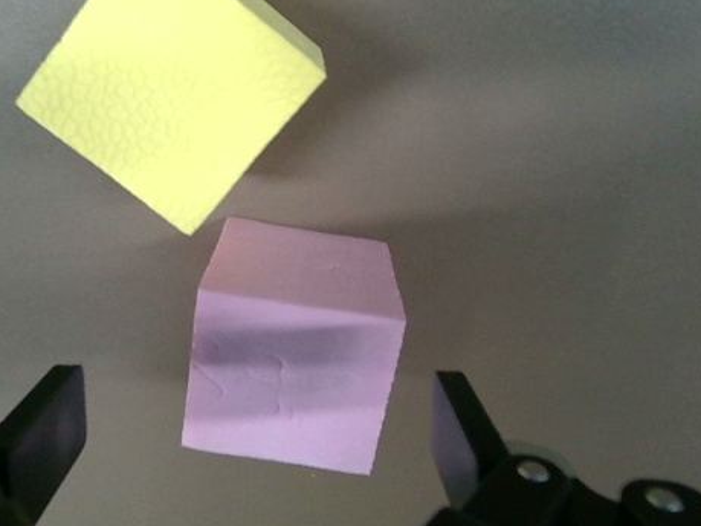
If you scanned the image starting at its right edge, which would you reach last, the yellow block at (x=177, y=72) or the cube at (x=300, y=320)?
The yellow block.

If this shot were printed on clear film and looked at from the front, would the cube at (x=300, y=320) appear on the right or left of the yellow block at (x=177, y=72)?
Right.

